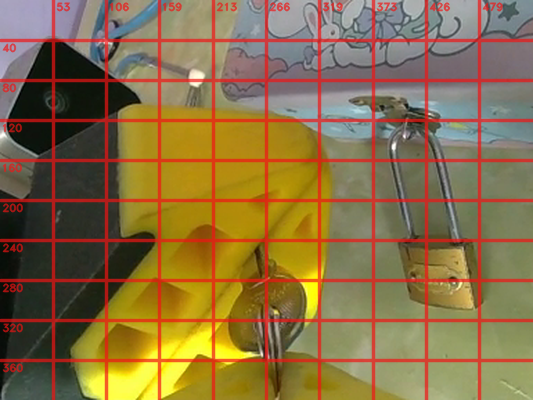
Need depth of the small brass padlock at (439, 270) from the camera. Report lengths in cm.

Roughly 20.8 centimeters from the viewpoint.

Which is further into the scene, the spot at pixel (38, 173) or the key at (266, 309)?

Farther: the spot at pixel (38, 173)

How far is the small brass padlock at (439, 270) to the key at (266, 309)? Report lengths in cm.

Around 13.0 centimeters, point to point.

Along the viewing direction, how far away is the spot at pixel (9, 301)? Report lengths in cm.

Estimated at 11.9 centimeters.

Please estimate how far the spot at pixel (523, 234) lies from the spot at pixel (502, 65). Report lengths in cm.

About 8.5 centimeters.

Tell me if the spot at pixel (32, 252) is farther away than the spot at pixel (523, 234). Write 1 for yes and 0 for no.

0

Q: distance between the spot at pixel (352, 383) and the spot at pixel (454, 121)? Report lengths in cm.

That's roughly 14.0 centimeters.

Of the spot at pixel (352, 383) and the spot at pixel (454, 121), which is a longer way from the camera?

The spot at pixel (454, 121) is the farther one.

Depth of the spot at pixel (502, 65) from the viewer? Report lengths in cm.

14.5 centimeters, roughly.

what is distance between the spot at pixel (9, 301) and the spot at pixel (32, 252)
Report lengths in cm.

Close to 1.8 centimeters.

